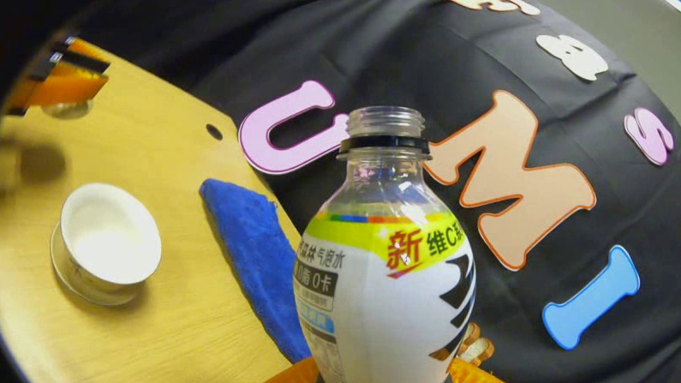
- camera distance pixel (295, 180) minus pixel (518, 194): 22.4 cm
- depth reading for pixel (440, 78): 70.8 cm
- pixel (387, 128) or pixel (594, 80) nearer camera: pixel (387, 128)
